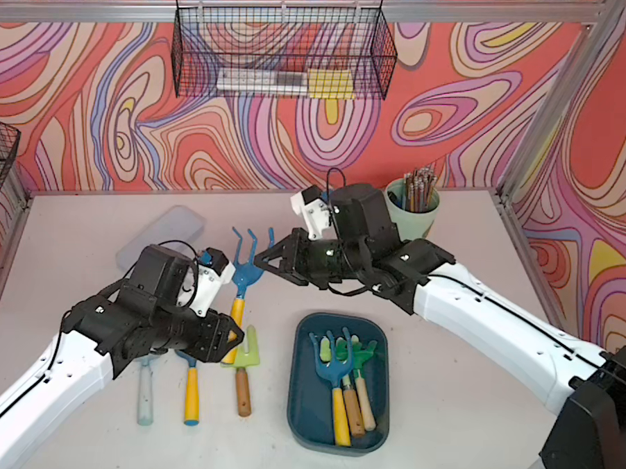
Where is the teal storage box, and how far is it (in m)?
(310, 418), 0.870 m
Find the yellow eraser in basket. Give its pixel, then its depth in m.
(339, 79), 0.927 m
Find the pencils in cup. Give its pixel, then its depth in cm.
(419, 184), 99.5 cm
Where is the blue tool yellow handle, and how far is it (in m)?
(334, 370), 0.926 m
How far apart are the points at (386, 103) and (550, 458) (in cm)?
81.2
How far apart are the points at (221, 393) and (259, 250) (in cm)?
29.1
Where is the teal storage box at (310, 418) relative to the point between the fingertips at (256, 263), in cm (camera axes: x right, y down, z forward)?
9.5, 26.9, 8.1
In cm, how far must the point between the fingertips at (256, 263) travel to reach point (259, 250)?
2.2
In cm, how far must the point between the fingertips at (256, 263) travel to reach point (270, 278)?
4.1
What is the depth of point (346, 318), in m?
0.948
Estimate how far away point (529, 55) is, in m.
1.002
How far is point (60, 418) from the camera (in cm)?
48.8
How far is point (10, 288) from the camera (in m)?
1.067
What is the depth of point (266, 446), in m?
0.861
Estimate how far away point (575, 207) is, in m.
1.022
